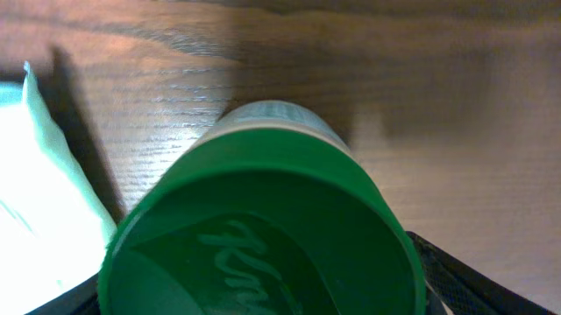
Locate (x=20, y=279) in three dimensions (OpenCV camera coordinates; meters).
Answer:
(-0.121, 0.058, 0.133)

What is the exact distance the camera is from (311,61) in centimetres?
12.2

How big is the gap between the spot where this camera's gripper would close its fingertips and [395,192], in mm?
76

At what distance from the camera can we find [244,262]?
67mm

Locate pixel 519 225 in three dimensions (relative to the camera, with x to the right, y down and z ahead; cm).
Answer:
(12.4, 3.6, 14.5)

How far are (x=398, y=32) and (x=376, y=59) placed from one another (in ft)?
0.045

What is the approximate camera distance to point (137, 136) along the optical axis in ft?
0.434

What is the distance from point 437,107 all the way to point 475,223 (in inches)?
2.61

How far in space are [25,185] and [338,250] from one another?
0.125 meters

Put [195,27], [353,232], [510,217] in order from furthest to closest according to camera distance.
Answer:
1. [510,217]
2. [195,27]
3. [353,232]

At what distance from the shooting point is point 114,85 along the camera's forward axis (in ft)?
0.411

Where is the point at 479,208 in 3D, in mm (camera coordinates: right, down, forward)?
(102, 27, 142)

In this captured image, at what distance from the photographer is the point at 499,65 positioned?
0.122 metres

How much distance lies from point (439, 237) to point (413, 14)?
0.110 metres

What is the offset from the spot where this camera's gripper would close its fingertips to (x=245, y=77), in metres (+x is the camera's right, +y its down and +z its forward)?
(-0.014, -0.069, 0.029)

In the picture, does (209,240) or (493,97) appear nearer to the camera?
(209,240)

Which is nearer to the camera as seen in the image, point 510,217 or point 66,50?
point 66,50

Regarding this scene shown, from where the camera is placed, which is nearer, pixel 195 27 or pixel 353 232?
pixel 353 232

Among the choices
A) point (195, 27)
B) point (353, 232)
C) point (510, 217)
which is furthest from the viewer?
point (510, 217)

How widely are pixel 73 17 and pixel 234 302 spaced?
5.08 inches

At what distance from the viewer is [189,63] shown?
0.402 feet

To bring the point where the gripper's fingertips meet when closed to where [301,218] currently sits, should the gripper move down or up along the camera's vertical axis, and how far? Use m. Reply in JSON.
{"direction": "up", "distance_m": 0.021}

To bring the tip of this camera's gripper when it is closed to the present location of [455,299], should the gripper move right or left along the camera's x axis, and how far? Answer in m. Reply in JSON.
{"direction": "right", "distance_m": 0.042}

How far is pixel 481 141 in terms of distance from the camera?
0.433 feet

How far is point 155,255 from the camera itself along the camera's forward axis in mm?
64

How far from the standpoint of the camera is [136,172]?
0.138m

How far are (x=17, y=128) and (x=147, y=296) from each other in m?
0.089
